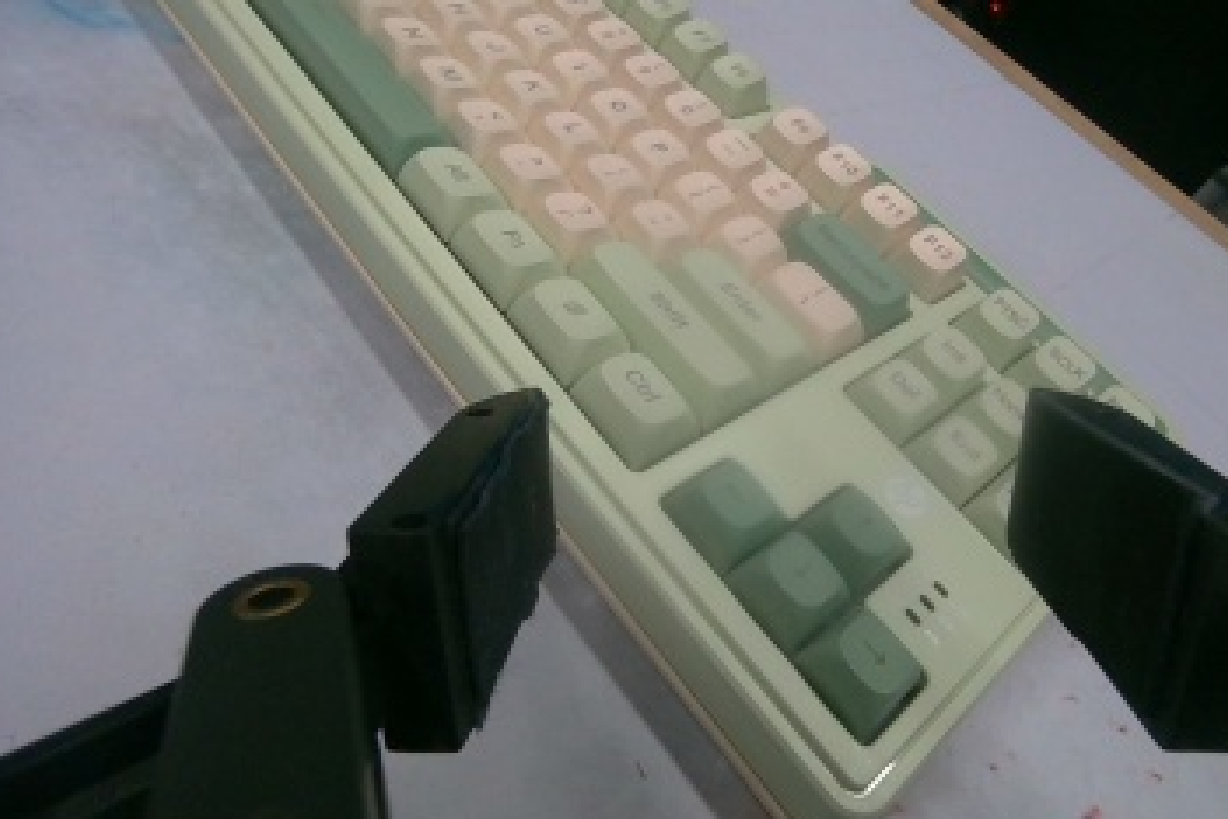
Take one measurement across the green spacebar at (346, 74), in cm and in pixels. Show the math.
Actual size ~ 1.7 cm
Edge pixels: (323, 94), (375, 52)
Size in pixels = sqrt((375 - 323)**2 + (94 - 52)**2) = 67 px
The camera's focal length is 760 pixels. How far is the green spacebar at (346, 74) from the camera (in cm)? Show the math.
Distance from the camera = focal length * actual size / size in pixels = 760 * 1.7 / 67 = 19.3 cm
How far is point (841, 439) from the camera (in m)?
0.17
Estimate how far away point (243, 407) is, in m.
0.15
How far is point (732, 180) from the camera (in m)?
0.21
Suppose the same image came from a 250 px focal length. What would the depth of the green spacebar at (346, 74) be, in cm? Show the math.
Distance from the camera = focal length * actual size / size in pixels = 250 * 1.7 / 67 = 6.3 cm
